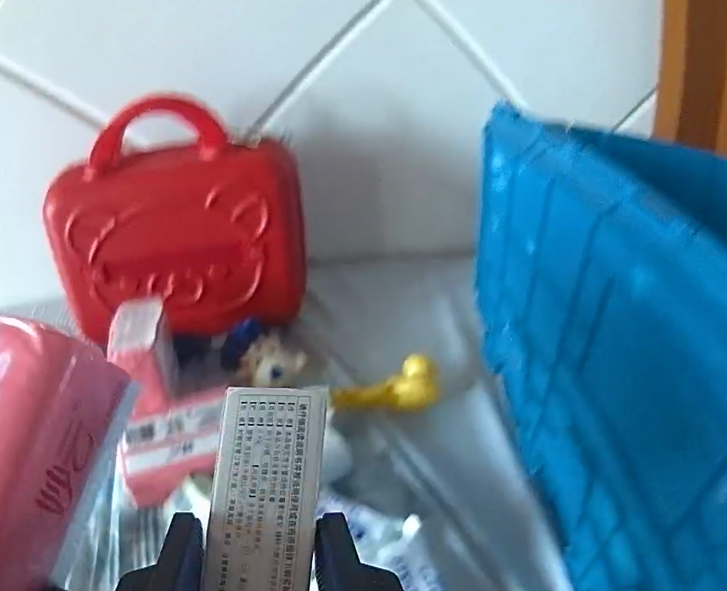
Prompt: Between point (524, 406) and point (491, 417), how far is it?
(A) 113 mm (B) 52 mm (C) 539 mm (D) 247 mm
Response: A

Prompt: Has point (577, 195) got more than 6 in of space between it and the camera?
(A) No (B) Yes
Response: B

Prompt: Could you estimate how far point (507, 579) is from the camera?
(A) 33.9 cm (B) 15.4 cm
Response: A

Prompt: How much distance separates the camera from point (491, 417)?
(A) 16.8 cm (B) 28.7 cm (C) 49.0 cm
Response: C

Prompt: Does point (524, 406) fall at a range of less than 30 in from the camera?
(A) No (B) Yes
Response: B

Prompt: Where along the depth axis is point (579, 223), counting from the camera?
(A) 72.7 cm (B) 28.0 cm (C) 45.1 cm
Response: B

